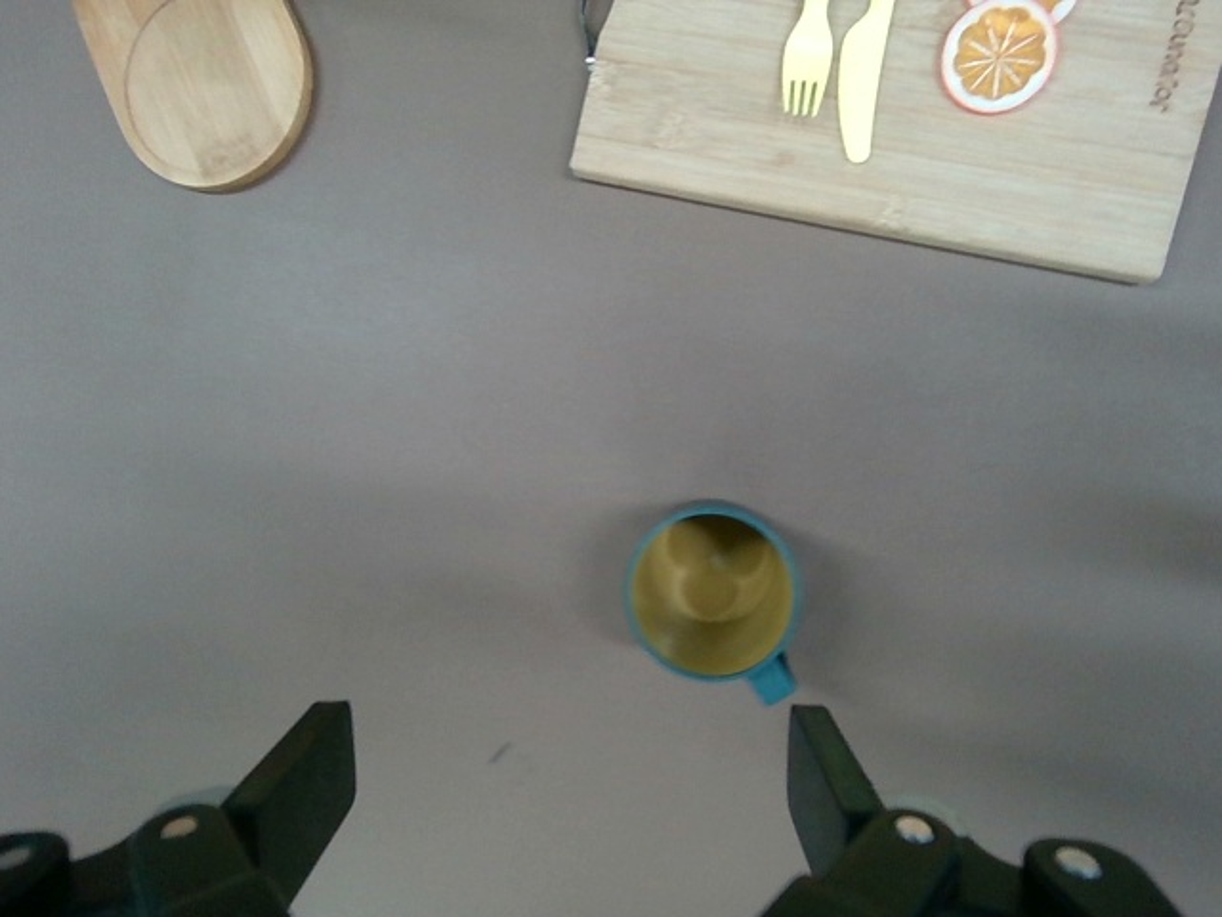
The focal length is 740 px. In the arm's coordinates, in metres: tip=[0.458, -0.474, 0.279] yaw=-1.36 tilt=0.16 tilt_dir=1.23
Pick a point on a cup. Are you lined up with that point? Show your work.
Cup: at (711, 583)
Where the gripper would land: (667, 568)
Gap right in the image ~ 0.026 m
Gap up in the image ~ -0.010 m
Image right, in the arm's axes = (cos(yaw), sin(yaw)) = (cos(-1.36), sin(-1.36)) = (0.209, -0.978)
Image up, in the arm's axes = (-sin(yaw), cos(yaw)) = (0.978, 0.209)
Move = gap right * image right + gap up * image up = 0.026 * (0.209, -0.978) + (-0.010) * (0.978, 0.209) = (-0.004, -0.028) m
New position = tip + move = (0.458, -0.474) + (-0.004, -0.028) = (0.454, -0.502) m
Length of the move = sqrt((-0.004)**2 + (-0.028)**2) = 0.028 m
Lined up (within 0.02 m)? 0.028 >= 0.02, so no
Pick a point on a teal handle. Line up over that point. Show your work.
Teal handle: at (774, 682)
Where the gripper would land: (667, 568)
Gap right in the image ~ 0.059 m
Gap up in the image ~ -0.058 m
Image right, in the arm's axes = (cos(yaw), sin(yaw)) = (cos(-1.36), sin(-1.36)) = (0.209, -0.978)
Image up, in the arm's axes = (-sin(yaw), cos(yaw)) = (0.978, 0.209)
Move = gap right * image right + gap up * image up = 0.059 * (0.209, -0.978) + (-0.058) * (0.978, 0.209) = (-0.044, -0.070) m
New position = tip + move = (0.458, -0.474) + (-0.044, -0.070) = (0.414, -0.544) m
Length of the move = sqrt((-0.044)**2 + (-0.070)**2) = 0.083 m
Already lined up (within 0.02 m)? 0.083 >= 0.02, so no
